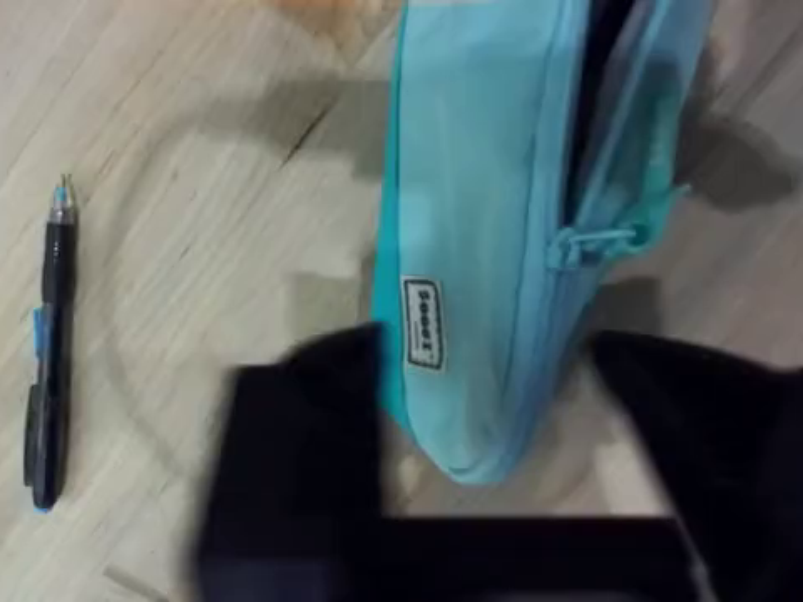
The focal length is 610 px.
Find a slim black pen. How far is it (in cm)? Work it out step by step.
Pixel: (51, 358)
Edge pixels: (41, 510), (63, 177)
Apparent size = sqrt((63 - 41)**2 + (510 - 177)**2) = 334 px
Real size ~ 14.7 cm
Depth = focal length * real size / apparent size = 610 * 14.7 / 334 = 26.8 cm
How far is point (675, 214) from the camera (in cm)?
25.4
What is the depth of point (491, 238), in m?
0.181
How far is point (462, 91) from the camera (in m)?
0.185
